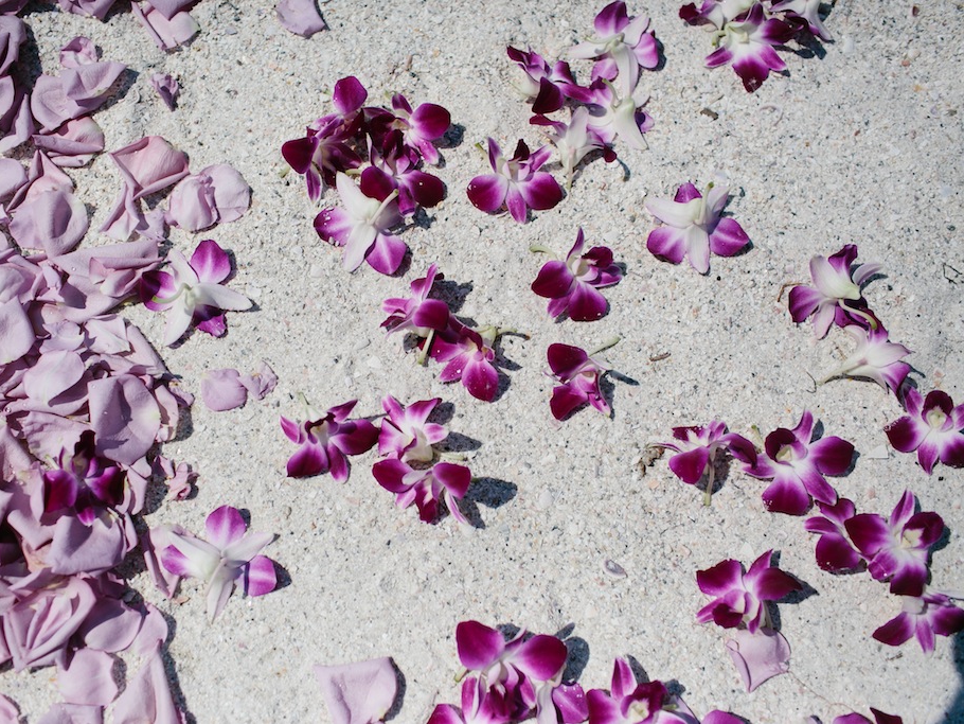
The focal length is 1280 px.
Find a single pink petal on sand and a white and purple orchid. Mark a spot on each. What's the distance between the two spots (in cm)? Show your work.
Single pink petal on sand: at (757, 656), depth ≈ 71.1 cm
White and purple orchid: at (797, 466), depth ≈ 74.0 cm
Gap in the image plane ≈ 10.7 cm
Depth gap = 74.0 - 71.1 = 2.9 cm
Distance = sqrt(gap in the image plane^2 + depth gap^2) = sqrt(10.7^2 + 2.9^2) = 11.1 cm
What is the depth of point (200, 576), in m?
0.718
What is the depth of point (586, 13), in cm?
86.5
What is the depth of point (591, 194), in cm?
81.2
